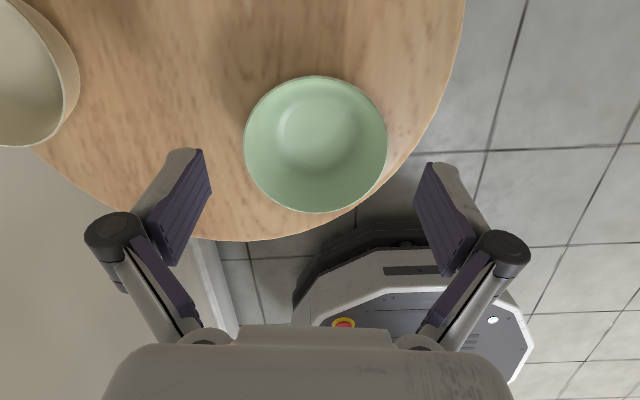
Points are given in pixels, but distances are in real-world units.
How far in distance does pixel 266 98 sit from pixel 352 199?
0.247ft

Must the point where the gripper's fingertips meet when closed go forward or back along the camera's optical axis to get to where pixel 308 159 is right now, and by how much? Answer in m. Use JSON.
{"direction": "forward", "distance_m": 0.059}

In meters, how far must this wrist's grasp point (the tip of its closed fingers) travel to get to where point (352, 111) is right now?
0.062

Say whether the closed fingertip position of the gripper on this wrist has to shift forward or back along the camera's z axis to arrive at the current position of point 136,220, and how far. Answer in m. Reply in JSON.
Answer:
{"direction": "back", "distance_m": 0.045}

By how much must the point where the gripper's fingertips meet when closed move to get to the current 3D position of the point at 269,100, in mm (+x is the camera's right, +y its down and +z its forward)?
(-24, -41, 17)

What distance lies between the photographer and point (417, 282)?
0.560 meters

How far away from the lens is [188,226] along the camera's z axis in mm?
117

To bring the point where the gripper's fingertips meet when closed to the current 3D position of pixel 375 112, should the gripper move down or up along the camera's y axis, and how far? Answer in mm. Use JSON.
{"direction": "up", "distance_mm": 34}

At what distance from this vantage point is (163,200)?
100mm

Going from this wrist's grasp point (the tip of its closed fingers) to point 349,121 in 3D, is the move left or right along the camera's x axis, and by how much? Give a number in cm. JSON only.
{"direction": "right", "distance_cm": 2.0}

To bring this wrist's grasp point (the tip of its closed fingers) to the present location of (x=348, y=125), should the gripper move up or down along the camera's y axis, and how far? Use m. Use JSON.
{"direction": "up", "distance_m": 0.035}

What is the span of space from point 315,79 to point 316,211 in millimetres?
76

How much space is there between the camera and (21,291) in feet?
1.001

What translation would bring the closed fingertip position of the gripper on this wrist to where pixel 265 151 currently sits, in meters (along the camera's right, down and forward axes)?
(-0.031, -0.019, 0.044)

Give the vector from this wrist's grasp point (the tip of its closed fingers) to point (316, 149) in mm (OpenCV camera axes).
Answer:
(0, -22, 55)

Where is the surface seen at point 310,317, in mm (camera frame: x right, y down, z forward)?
(-20, 249, 626)

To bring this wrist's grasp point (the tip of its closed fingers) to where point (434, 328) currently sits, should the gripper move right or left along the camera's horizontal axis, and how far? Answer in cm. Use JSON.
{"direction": "right", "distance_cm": 3.3}

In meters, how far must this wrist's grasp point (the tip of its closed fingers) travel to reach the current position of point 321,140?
0.059

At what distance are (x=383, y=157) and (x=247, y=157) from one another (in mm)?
75

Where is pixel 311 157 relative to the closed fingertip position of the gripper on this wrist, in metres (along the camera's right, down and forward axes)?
(-0.003, -0.017, 0.058)
